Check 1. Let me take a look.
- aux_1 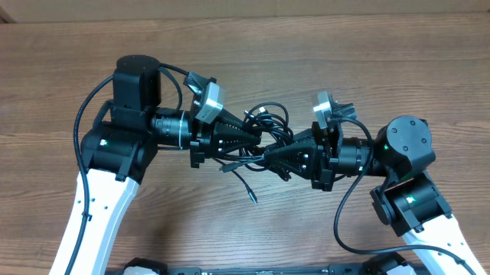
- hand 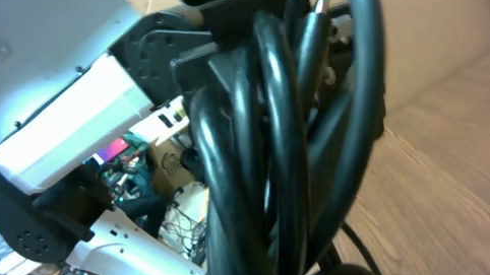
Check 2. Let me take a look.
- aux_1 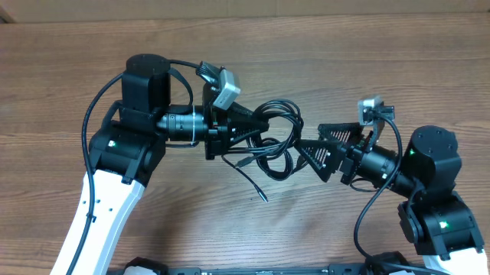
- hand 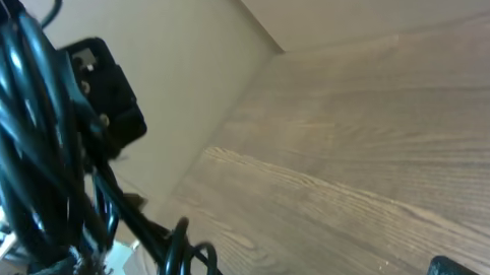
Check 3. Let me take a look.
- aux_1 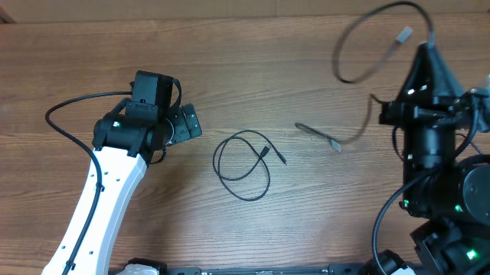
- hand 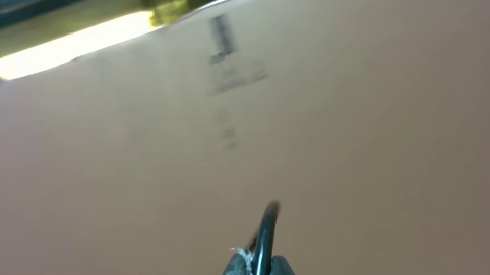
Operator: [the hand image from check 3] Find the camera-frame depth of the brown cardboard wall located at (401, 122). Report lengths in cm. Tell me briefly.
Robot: Maybe 53 centimetres.
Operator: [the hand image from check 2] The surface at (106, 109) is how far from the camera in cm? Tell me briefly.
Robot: 21 centimetres or so.
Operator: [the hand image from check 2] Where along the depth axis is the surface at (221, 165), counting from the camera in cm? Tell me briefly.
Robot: Roughly 89 centimetres from the viewpoint.
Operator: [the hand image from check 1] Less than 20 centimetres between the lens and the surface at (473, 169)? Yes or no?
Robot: no
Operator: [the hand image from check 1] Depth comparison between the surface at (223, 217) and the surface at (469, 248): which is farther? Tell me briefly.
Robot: the surface at (469, 248)
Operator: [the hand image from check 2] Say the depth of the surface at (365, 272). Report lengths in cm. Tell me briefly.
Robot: Around 42 centimetres.
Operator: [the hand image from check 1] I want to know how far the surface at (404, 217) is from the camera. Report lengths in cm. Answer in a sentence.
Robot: The surface at (404, 217) sits about 58 centimetres away.
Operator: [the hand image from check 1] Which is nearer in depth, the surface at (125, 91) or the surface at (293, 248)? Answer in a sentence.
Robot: The nearer one is the surface at (293, 248).
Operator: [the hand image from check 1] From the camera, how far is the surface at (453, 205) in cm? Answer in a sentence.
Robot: I'd say 53 centimetres.
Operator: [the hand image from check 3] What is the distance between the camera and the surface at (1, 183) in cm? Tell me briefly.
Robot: Somewhere near 57 centimetres.
